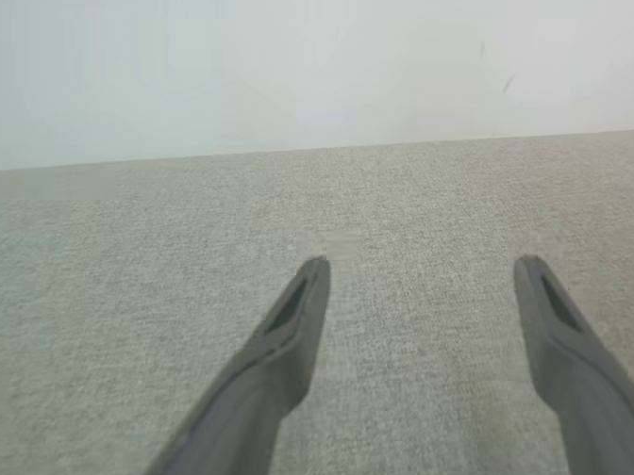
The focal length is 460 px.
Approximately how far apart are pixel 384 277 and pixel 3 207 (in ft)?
0.73

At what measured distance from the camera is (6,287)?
0.21m

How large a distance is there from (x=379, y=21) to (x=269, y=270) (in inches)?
14.17

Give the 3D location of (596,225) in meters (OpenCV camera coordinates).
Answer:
(0.134, -0.006, 0.199)

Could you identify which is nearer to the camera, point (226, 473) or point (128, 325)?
point (226, 473)

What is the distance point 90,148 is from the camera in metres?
0.52

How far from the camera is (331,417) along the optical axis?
133mm

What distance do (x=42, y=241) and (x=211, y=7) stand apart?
1.015ft

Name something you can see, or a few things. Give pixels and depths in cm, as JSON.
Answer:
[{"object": "pale wall", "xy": [379, 11], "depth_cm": 45.7}]

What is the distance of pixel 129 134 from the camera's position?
51.7cm

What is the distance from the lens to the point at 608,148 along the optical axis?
0.967 feet

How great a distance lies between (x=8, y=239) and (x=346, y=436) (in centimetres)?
20.1

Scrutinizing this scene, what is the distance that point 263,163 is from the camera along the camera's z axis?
0.31 metres

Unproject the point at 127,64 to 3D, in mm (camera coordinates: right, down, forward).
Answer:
(-176, -165, 485)

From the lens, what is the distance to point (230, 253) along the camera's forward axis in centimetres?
21.1

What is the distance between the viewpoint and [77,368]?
164 mm

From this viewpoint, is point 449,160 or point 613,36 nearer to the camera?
point 449,160

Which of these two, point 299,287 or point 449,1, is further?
point 449,1
